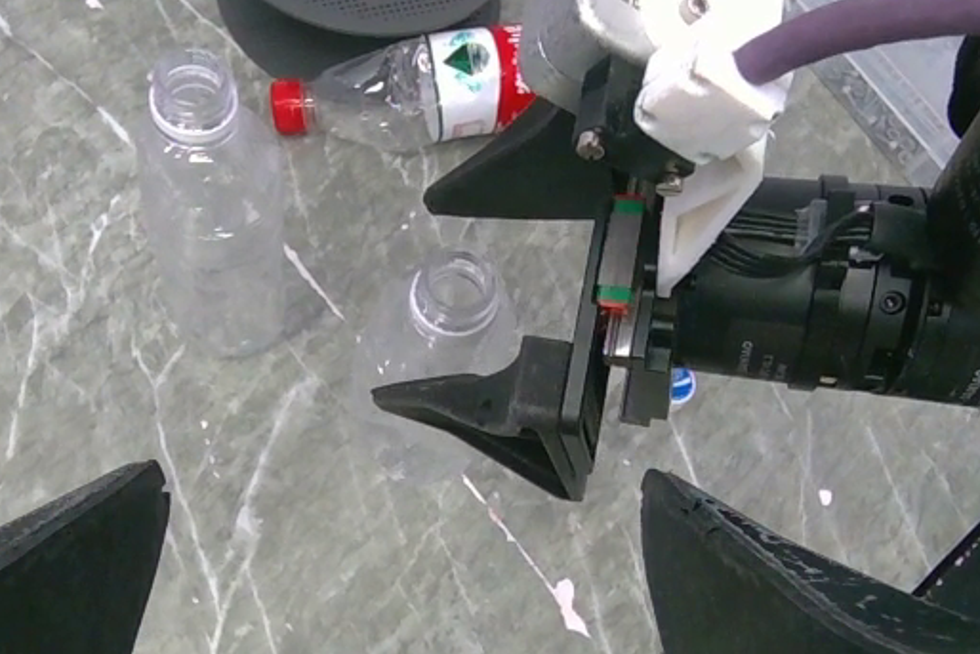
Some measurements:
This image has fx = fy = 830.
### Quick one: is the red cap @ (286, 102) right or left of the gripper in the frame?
left

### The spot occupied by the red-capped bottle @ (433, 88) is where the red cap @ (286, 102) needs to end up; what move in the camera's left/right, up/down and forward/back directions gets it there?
right: 3.5 inches / up: 0.3 inches / back: 0.2 inches

